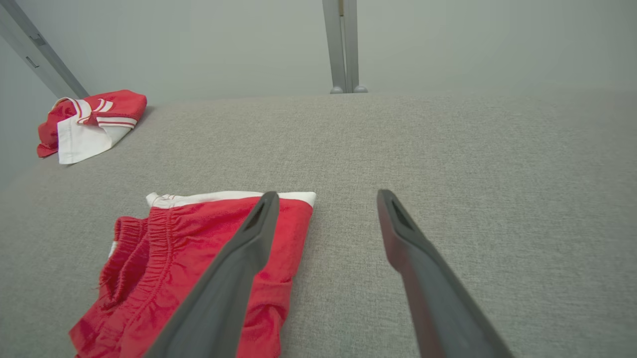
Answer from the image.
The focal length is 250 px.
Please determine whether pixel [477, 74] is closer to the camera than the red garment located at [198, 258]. Nope
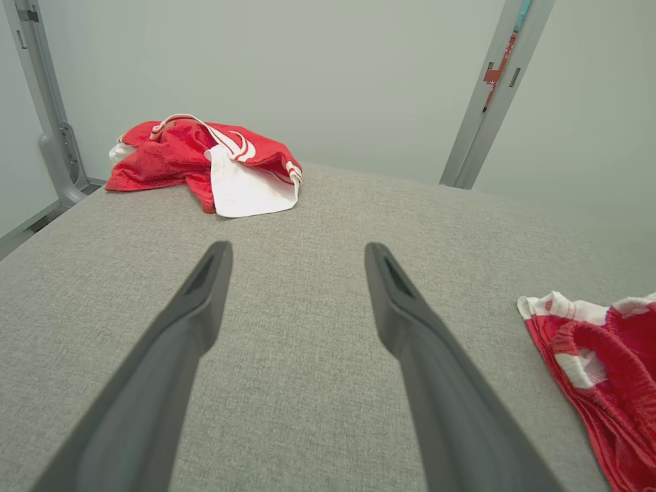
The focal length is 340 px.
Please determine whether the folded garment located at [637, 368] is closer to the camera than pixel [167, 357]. Nope
